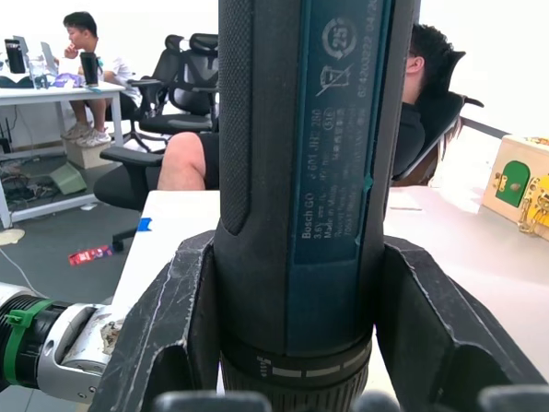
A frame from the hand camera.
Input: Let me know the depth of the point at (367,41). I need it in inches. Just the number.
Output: 2
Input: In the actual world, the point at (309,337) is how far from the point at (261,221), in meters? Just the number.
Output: 0.03
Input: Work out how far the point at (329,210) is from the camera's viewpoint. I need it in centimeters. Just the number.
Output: 7
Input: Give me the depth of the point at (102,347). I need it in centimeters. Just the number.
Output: 23
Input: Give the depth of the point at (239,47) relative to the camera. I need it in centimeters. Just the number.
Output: 6
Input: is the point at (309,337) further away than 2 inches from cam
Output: yes
